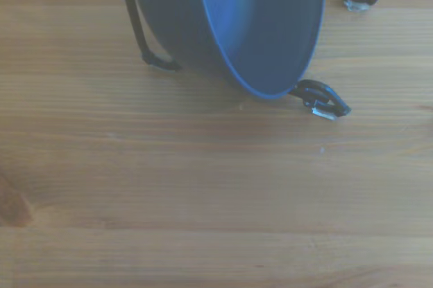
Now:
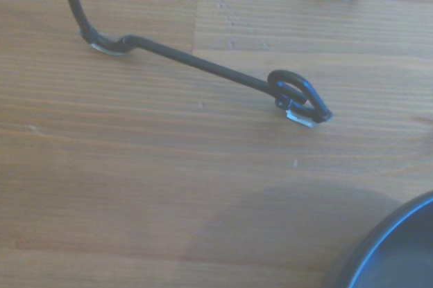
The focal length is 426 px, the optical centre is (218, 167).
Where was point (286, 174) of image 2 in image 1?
[315, 160]
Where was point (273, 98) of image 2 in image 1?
[301, 99]
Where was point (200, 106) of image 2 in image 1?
[241, 108]
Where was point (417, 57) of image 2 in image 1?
[419, 55]
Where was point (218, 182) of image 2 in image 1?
[260, 169]
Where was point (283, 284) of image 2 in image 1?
[318, 248]
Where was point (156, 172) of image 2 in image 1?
[210, 164]
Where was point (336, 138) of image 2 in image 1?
[354, 128]
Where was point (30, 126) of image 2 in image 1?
[107, 133]
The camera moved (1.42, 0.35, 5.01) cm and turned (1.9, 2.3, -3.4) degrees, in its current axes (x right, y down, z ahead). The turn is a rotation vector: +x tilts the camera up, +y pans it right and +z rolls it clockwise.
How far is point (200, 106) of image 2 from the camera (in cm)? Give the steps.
In image 1: (241, 108)
Lens distortion: small
Corrected for the turn = (241, 108) rotated by (-1.9, -2.3, 3.4) degrees = (227, 123)
Disparity in x = 227 − 200 = 27 px
Pixels from centre = 227 − 218 = 9 px
Depth = (focal length × move right − pixels from centre × move ahead) / disparity = (426 × 1.42 − 9 × 5.01) / 27 = (604.92 − 45.09) / 27 = 559.83 / 27 = 20.7 cm
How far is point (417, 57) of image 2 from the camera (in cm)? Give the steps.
In image 1: (419, 55)
Lens distortion: small
Corrected for the turn = (419, 55) rotated by (-1.9, -2.3, 3.4) degrees = (403, 83)
Disparity in y = 83 − 57 = 26 px
Pixels from centre = 83 − 167 = -84 px
Depth = (focal length × move down − pixels from centre × move ahead) / disparity = (426 × 0.35 − (-84) × 5.01) / 26 = (149.1 − (-420.84)) / 26 = 569.94 / 26 = 21.9 cm
